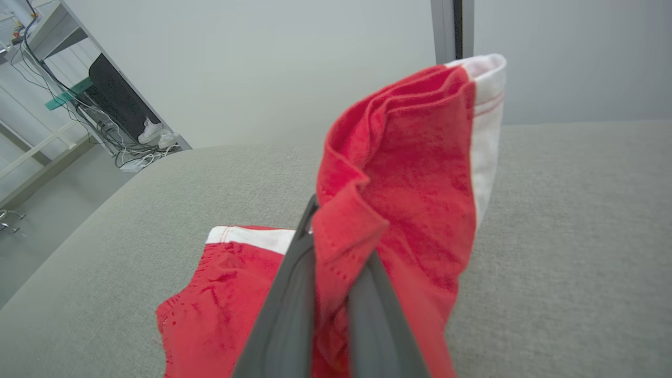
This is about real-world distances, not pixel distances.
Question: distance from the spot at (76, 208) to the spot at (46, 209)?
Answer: Roughly 44.8 cm

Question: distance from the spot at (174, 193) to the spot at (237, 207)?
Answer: Roughly 15.8 cm

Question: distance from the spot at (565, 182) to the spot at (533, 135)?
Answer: Roughly 7.4 cm

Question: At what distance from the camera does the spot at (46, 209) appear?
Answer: Roughly 169.0 cm

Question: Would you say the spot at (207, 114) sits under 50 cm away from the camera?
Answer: No

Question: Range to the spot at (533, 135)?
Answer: Roughly 25.4 cm

